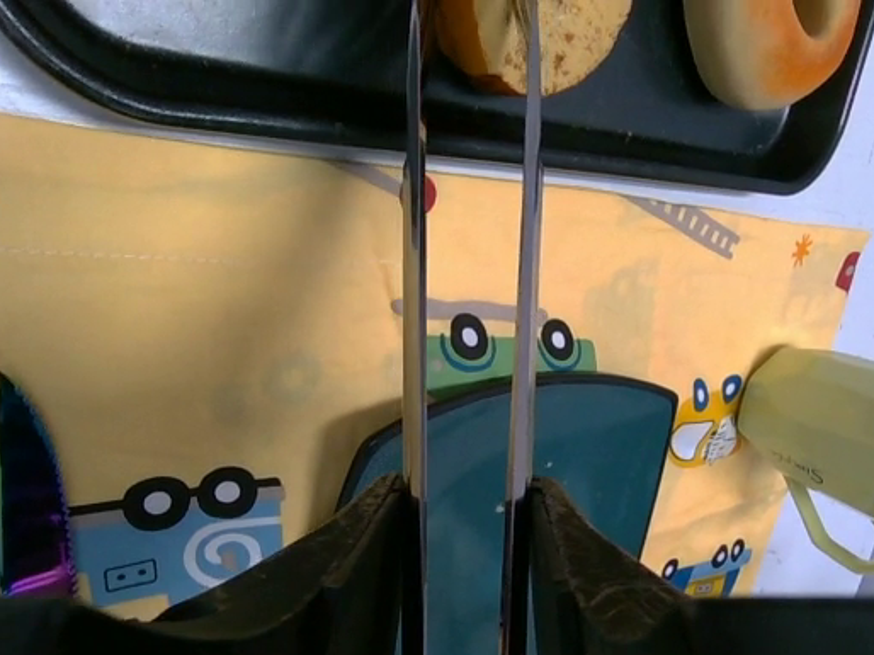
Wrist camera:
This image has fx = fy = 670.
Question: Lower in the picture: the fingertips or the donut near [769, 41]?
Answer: the fingertips

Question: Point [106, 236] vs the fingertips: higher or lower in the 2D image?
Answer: higher

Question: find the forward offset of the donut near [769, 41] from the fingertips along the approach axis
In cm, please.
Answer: roughly 18.5 centimeters

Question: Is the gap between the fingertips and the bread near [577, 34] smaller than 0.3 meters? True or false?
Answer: true

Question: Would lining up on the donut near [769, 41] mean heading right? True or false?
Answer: true

